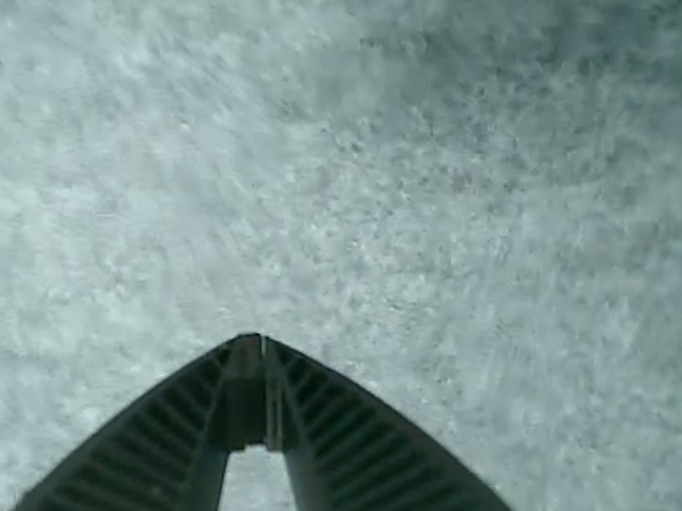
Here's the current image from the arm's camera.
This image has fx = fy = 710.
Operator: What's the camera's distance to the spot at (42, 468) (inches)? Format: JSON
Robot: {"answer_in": 9.4}
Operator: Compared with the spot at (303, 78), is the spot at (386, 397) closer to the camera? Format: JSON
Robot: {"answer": false}
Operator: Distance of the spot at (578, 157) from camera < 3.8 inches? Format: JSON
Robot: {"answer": false}
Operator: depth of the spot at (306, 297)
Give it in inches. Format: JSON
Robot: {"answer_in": 8.5}
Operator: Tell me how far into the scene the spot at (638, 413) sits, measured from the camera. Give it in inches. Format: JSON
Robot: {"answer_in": 9.0}
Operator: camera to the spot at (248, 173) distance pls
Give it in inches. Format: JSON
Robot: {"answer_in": 8.0}
